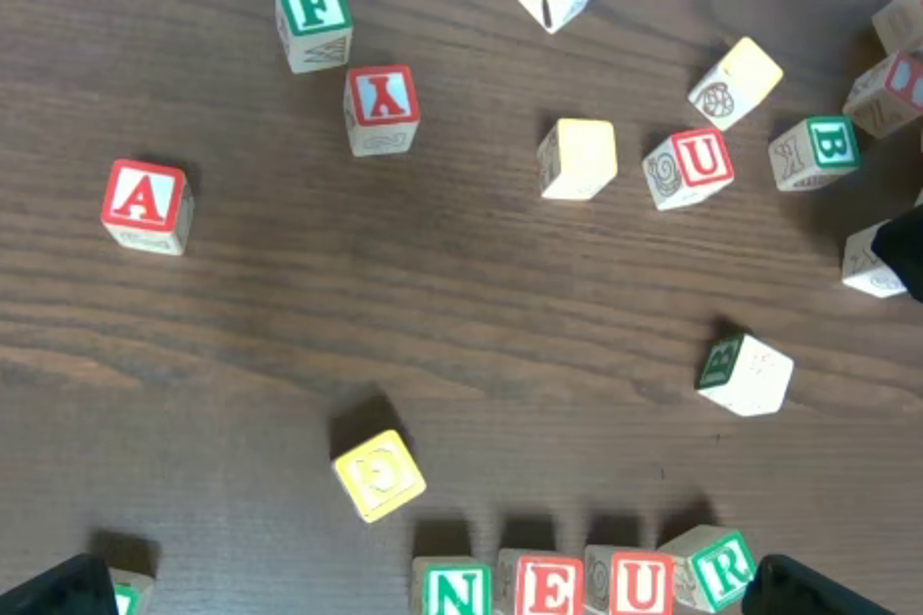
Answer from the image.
Question: Of the two sideways gaps around the block near column 149, row 203, is the gap to the left border the larger one?
Answer: No.

Question: Which direction, right or left in the image, do you nudge the block near column 149, row 203 to move it farther from the yellow cube near column 377, row 471?
Answer: Left.

Question: Treating the picture as a map oriented with north at the top, which is further south: the block near column 149, row 203 or the yellow cube near column 377, row 471?
Answer: The yellow cube.

